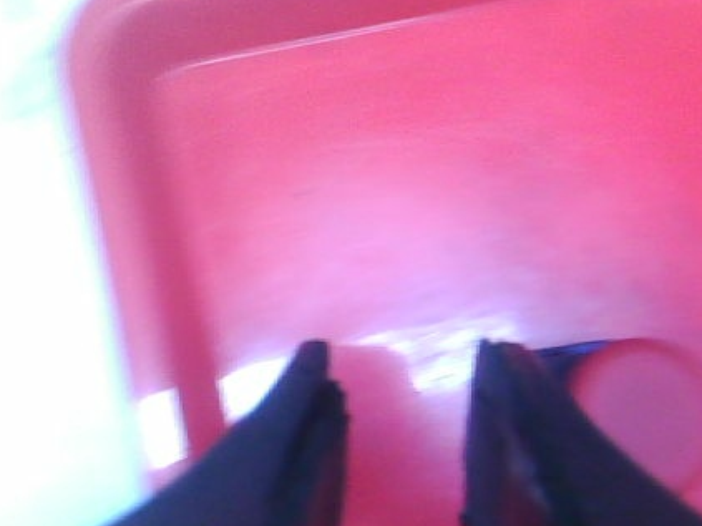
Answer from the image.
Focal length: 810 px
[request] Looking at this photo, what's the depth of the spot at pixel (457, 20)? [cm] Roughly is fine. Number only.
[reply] 29
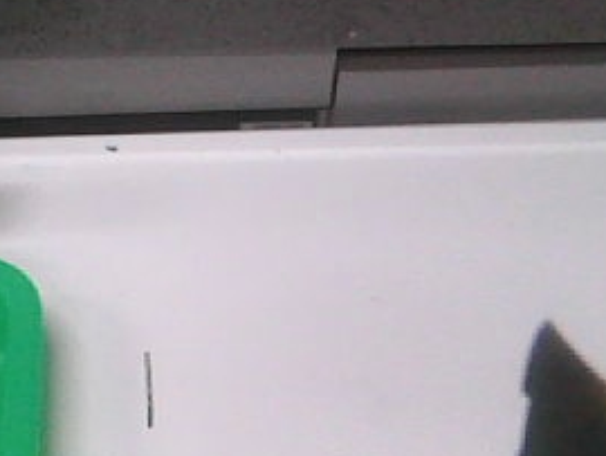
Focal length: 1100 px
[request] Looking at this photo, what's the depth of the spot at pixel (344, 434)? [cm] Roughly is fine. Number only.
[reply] 45
